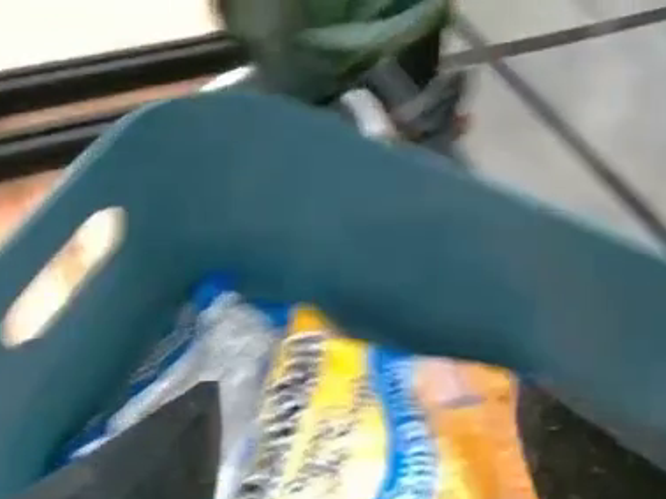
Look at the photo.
To aim at the blue-and-yellow Maruchan packet @ [312, 461], where should the TCP go, across and up or down? Roughly is fine. Write numbers in words. Answer: Left zero inches / down three inches.
After a 7.4 inches push forward along its pointing axis, is the end effector still shy of the blue-and-yellow Maruchan packet @ [312, 461]? Answer: No.
What is the projected distance from the fingertips to the teal bin @ [330, 196] along the approach direction? Roughly is fine. Write numbers in words. Answer: Six inches.
